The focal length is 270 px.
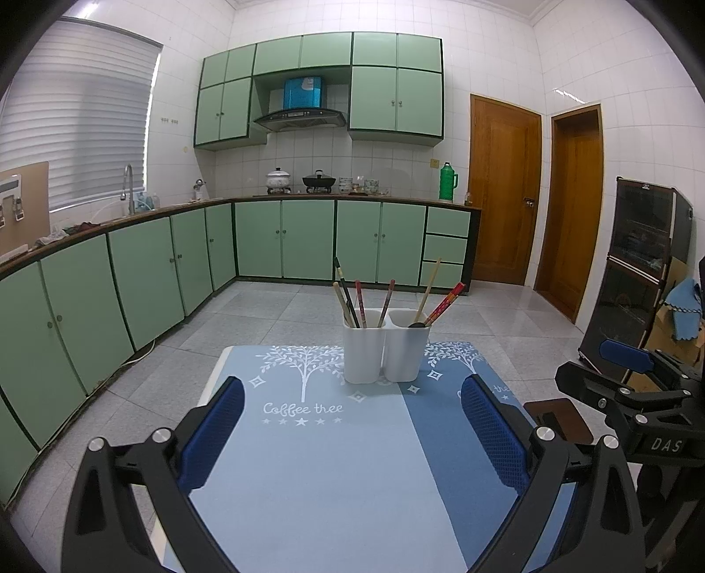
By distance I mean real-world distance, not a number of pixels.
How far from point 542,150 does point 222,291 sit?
3648 millimetres

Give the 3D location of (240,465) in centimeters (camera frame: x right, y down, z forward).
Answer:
(-15.7, 23.3, 30.4)

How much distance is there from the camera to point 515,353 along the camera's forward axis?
1476 millimetres

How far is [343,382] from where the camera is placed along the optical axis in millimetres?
494

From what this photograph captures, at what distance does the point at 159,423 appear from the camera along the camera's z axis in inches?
33.63

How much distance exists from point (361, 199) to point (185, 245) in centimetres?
138.3

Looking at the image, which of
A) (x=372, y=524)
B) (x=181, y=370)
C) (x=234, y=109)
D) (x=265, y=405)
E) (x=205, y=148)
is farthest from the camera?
(x=205, y=148)

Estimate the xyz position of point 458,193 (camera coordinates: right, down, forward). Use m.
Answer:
(1.056, -1.058, 2.410)

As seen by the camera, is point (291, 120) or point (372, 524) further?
point (291, 120)

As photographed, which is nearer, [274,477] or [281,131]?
[274,477]

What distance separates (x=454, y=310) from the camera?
202.6 cm

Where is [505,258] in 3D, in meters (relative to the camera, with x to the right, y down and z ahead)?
(1.721, -0.462, 2.674)

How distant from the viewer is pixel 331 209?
2.132 m

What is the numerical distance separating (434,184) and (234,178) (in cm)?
215.5

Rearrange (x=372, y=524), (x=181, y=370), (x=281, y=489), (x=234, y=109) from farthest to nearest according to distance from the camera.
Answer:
(x=234, y=109), (x=181, y=370), (x=281, y=489), (x=372, y=524)

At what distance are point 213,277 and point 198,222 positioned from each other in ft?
1.628

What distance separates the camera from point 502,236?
2.586 m

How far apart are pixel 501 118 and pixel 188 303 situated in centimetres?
338.7

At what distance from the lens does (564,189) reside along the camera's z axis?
2.096 m

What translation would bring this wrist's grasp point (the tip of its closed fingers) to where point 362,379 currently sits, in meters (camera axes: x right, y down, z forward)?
(0.019, 0.113, 0.357)

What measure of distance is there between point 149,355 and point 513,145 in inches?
144.10

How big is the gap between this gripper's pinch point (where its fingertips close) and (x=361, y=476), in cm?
27.1

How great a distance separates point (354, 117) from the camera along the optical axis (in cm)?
188.2

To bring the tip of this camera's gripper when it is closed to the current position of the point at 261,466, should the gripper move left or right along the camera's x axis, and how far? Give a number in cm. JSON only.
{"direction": "left", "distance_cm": 12.6}

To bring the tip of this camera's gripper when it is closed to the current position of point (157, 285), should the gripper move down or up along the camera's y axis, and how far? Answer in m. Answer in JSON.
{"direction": "up", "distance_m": 0.121}

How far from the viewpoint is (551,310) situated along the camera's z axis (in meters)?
2.117

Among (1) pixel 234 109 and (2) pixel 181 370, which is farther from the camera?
(1) pixel 234 109
